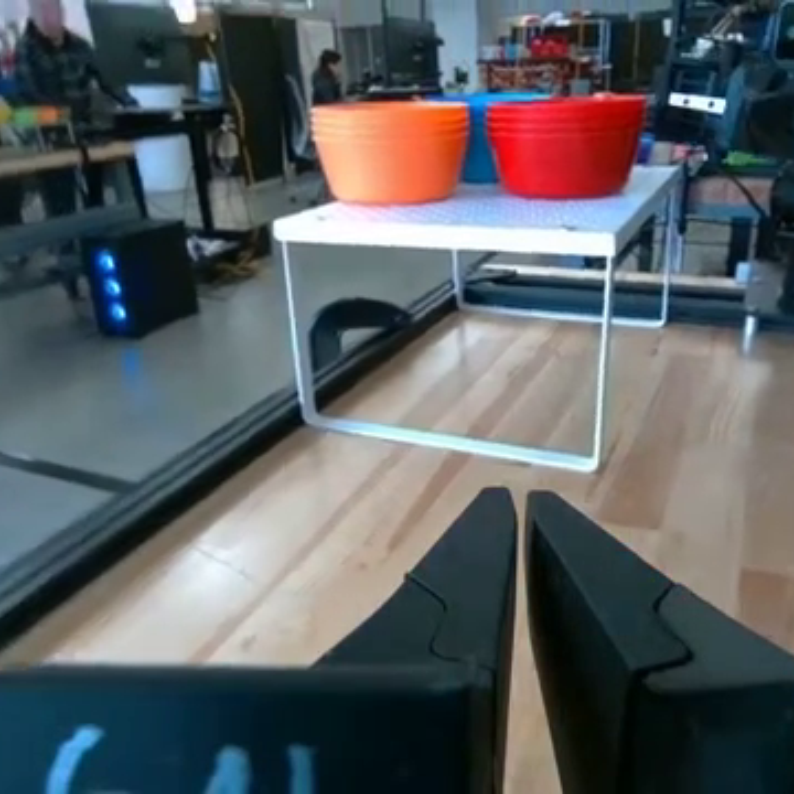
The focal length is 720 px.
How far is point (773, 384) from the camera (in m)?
0.56
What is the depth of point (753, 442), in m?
0.48
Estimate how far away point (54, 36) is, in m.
3.04
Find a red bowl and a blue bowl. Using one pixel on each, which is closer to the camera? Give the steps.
Red bowl: pixel (561, 164), depth: about 48.4 cm
Blue bowl: pixel (477, 175), depth: about 57.2 cm
Comparison: 48.4 < 57.2
Closer to the camera: red bowl
